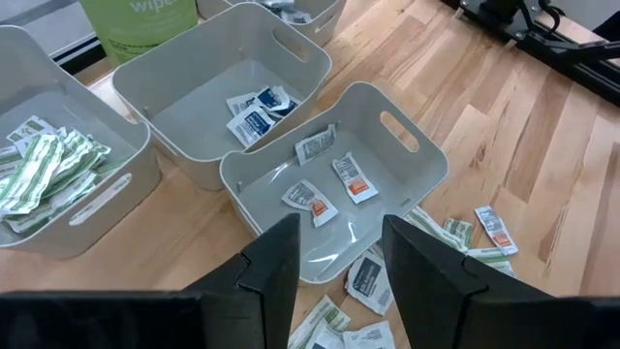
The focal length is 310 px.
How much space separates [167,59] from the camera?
32.8cm

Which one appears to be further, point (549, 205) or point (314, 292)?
point (549, 205)

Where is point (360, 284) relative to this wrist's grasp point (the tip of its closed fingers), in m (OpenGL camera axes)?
(0.040, -0.090, -0.209)

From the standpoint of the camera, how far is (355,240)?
338 mm

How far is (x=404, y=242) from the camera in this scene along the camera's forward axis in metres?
0.083

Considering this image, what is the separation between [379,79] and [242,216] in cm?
29.9

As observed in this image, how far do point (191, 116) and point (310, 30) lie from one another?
179mm

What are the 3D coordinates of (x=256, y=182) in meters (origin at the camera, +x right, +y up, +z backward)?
(-0.062, -0.006, -0.347)

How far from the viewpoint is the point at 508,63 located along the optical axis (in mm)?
536

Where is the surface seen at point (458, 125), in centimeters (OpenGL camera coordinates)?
(21.1, 7.4, -44.8)

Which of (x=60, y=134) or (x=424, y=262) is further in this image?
(x=60, y=134)

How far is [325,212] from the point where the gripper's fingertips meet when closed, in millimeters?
234

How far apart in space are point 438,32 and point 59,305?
62.3 cm

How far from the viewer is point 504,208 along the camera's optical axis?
397 millimetres

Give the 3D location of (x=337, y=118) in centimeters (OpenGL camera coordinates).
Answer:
(3.0, 6.8, -36.8)

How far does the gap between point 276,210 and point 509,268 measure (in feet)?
0.897

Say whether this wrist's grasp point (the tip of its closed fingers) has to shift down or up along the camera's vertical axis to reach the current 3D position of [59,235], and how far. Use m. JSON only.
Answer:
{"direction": "down", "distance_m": 0.026}

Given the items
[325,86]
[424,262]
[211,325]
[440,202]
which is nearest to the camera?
[211,325]

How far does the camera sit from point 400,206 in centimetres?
36.4

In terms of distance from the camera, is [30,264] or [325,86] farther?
[325,86]

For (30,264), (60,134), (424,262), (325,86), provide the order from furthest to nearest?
(325,86) > (60,134) > (30,264) > (424,262)

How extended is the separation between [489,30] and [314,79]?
404mm

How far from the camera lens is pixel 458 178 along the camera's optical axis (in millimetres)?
406

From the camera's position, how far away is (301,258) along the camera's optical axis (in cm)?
31.9

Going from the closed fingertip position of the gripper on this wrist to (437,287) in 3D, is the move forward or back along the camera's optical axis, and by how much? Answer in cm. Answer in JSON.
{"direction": "back", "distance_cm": 4.2}

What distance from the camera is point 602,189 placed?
1.449 ft

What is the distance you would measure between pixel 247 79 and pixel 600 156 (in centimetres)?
53.5
